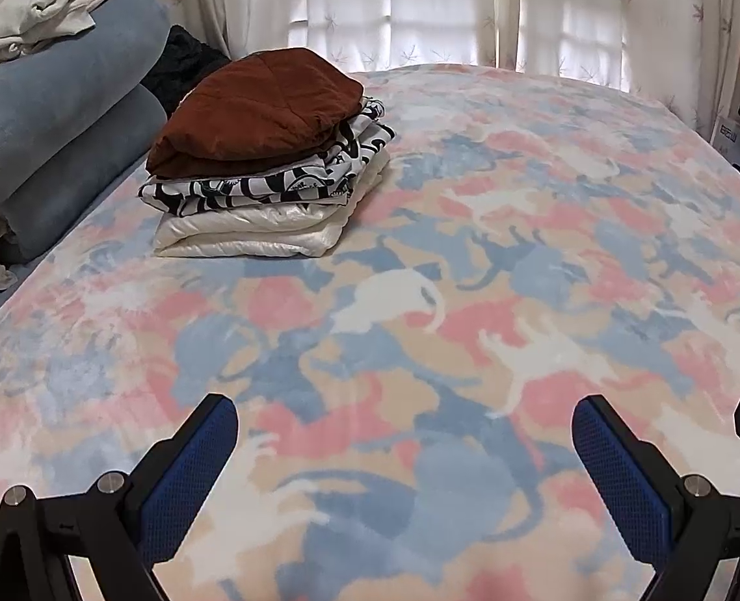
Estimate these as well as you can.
For this photo, is the point at (x=535, y=65) or the point at (x=100, y=45) closer to the camera?
Of the point at (x=535, y=65) and the point at (x=100, y=45), the camera is closer to the point at (x=100, y=45).

Give me the depth of the point at (x=579, y=98). [centimetres] A rough figure will do.
Seen from the camera, the point at (x=579, y=98) lies at a depth of 92 centimetres.

How far is the point at (x=508, y=244) from where the picture was taken? [centimetres] A rough figure will do.
The photo places the point at (x=508, y=244) at a depth of 50 centimetres.

How far apart, point to point, are the point at (x=100, y=45) and the point at (x=305, y=96)? [centimetres] A rough figure will do.
distance from the point at (x=100, y=45) to the point at (x=305, y=96) is roughly 54 centimetres

Measure how far the point at (x=535, y=65) and the point at (x=175, y=142) are from each other. [centimetres] A rough figure will do.
The segment joining the point at (x=535, y=65) and the point at (x=175, y=142) has a length of 128 centimetres.

